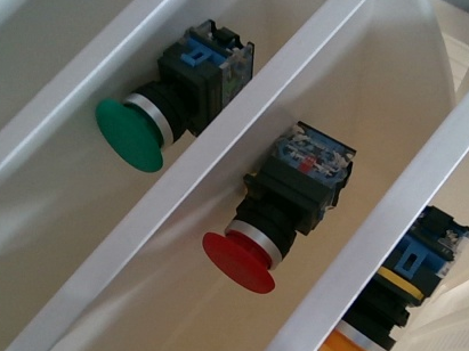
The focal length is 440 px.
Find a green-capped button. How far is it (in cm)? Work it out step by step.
Pixel: (128, 129)
Edge pixels: (100, 102), (162, 164)
Size in the image = √((162 − 100)² + (164 − 102)²) = 88 px
True size ≈ 3.8 cm
Distance from the camera = focal length × true size ÷ size in the image = 440 × 3.8 ÷ 88 = 19.0 cm
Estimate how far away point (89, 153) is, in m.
0.208
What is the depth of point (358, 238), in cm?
13.1
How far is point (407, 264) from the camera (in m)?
0.183
